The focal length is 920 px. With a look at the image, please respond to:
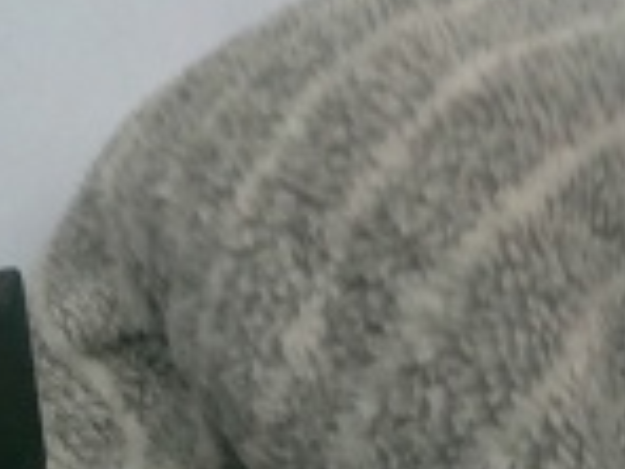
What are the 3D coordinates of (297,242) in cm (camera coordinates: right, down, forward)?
(-0.1, 0.1, 11.2)

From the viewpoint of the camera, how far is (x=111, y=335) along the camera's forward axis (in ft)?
0.41

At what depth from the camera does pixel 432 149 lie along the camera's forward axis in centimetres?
11.3

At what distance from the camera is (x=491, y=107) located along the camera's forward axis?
0.12 m

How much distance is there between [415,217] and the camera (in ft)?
0.36

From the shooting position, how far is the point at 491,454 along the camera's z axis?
0.10m

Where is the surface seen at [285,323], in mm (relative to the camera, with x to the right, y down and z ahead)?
(-3, 11, 110)

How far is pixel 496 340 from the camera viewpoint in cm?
10.5

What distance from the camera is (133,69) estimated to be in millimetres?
193

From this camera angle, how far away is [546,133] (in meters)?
0.12

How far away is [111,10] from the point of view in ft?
0.65
